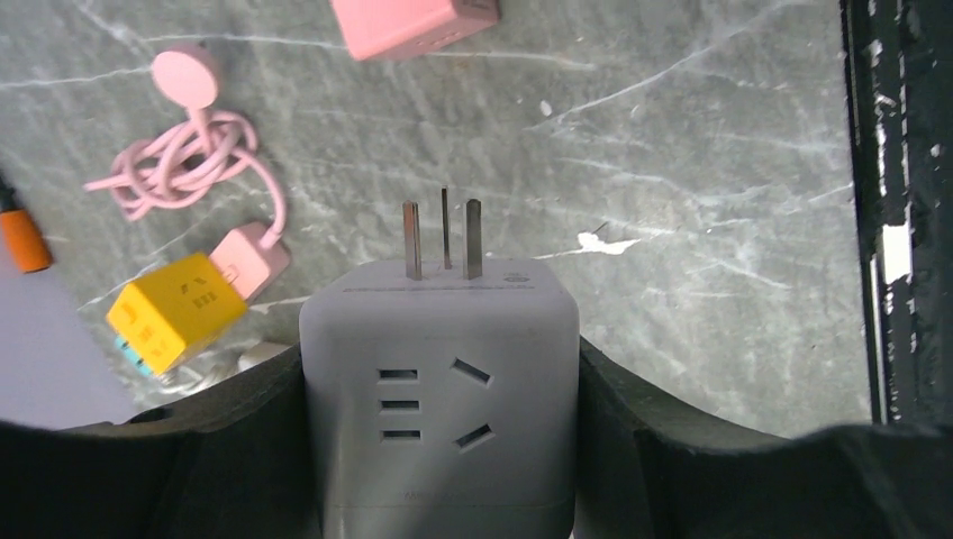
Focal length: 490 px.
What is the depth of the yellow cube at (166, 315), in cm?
34.5
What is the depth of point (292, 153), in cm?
34.2
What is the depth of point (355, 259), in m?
0.359
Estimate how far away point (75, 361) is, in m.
0.533
